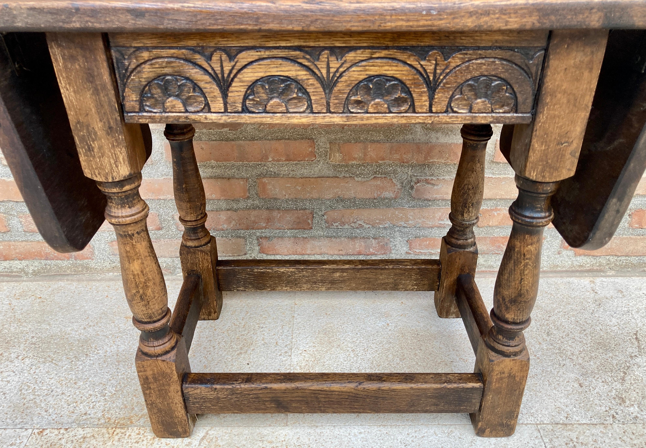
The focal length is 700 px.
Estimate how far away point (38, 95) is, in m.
0.715
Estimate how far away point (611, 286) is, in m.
1.218
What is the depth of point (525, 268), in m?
0.790
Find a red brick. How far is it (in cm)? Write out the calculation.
Pixel: (252, 150)
Edges: (166, 152), (314, 150)
Size in the image = sqrt((314 - 166)**2 + (152 - 150)**2) = 148 px
True size ~ 24.1 cm
Distance from the camera = focal length * true size / size in the image = 700 * 24.1 / 148 = 114.0 cm
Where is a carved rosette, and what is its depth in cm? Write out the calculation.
Pixel: (276, 96)
Edges: (244, 95), (309, 98)
Size in the image = sqrt((309 - 244)**2 + (98 - 95)**2) = 65 px
True size ~ 6.2 cm
Distance from the camera = focal length * true size / size in the image = 700 * 6.2 / 65 = 66.8 cm
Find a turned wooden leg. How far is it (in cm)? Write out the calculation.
Pixel: (149, 312)
Edges: (120, 181), (176, 436)
Size in the image = sqrt((176 - 120)**2 + (436 - 181)**2) = 261 px
True size ~ 30.7 cm
Distance from the camera = focal length * true size / size in the image = 700 * 30.7 / 261 = 82.3 cm
